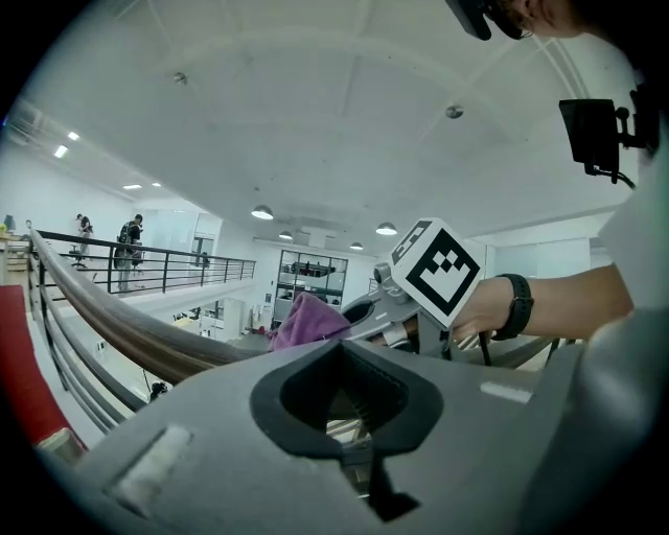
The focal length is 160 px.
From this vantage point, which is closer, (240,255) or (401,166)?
(401,166)

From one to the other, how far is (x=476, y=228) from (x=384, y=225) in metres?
1.949

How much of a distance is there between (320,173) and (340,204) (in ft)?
4.785

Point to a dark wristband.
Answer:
(517, 304)

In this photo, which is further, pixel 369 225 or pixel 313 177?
pixel 369 225

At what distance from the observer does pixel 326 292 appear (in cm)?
788.4

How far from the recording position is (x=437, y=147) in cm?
224.0

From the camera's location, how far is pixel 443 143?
6.890 feet

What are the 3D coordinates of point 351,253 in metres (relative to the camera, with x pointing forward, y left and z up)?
(7.979, -0.807, 0.459)

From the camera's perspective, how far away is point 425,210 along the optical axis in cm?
380.1

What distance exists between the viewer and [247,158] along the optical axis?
3.075 m

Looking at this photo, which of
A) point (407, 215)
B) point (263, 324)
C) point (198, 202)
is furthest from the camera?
point (263, 324)

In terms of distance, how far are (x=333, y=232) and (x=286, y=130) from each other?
13.616ft

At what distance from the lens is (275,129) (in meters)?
2.341

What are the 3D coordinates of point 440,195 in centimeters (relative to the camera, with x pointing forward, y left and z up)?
(321.8, -251.2, 159.8)

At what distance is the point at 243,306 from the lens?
6.821 metres

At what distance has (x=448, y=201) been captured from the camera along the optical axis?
296.4cm

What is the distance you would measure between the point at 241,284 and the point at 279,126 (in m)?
5.462
